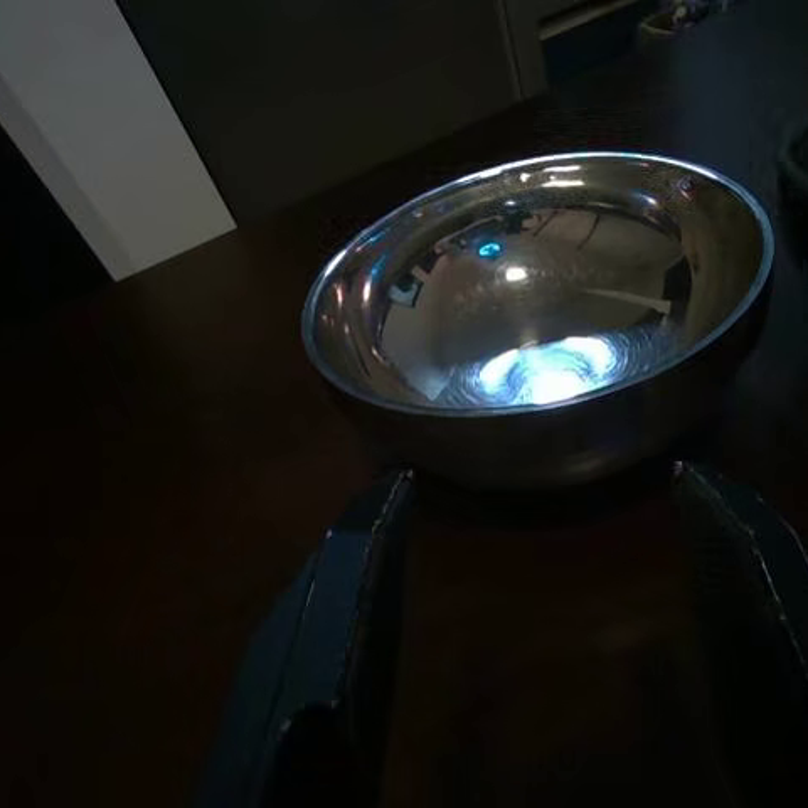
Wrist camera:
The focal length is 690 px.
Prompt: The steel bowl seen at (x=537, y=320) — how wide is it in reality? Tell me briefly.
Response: I'd say 14.5 centimetres.

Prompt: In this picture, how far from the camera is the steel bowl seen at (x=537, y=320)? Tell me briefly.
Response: Somewhere near 29.0 centimetres.

